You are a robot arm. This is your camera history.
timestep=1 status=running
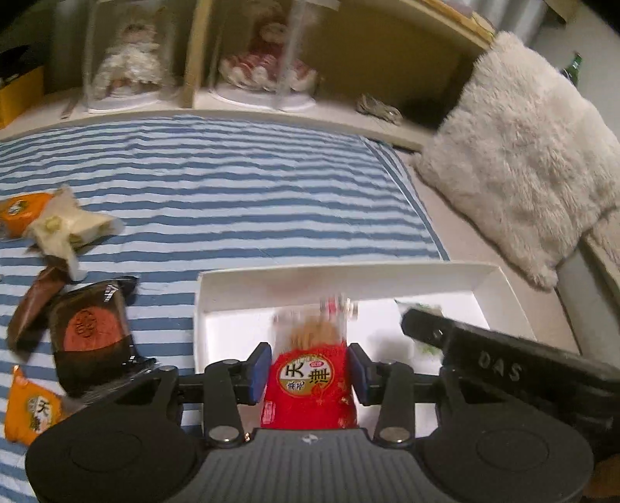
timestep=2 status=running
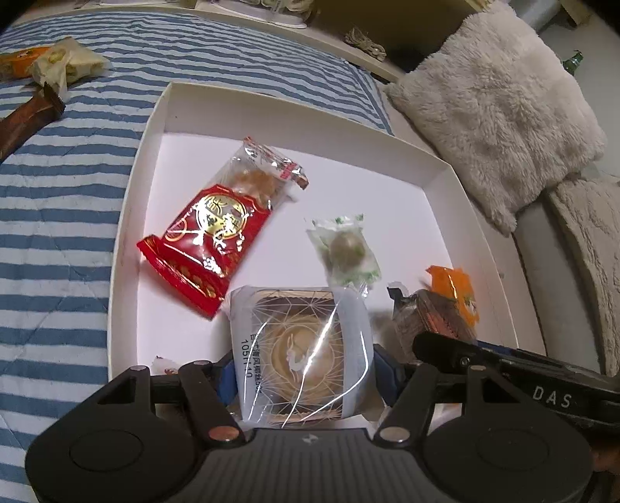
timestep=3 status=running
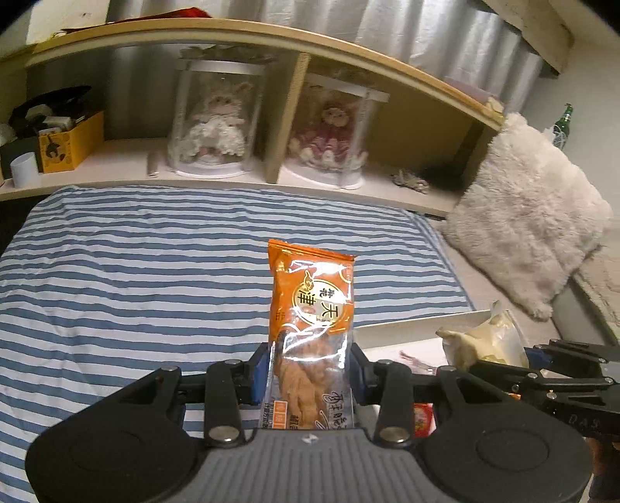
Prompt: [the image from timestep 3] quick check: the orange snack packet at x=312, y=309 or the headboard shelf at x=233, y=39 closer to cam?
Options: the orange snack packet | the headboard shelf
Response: the orange snack packet

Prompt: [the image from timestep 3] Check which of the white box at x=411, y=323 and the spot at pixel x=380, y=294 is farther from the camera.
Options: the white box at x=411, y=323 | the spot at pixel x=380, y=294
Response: the spot at pixel x=380, y=294

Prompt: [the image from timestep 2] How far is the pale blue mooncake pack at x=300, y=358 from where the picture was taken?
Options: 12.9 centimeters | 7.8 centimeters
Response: 12.9 centimeters

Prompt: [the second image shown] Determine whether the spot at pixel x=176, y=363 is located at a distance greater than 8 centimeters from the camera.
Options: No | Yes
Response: Yes

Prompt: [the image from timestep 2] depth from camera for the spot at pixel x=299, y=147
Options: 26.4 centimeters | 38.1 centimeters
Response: 26.4 centimeters

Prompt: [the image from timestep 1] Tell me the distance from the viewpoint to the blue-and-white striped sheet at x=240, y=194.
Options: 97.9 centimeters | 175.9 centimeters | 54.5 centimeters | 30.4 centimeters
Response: 30.4 centimeters

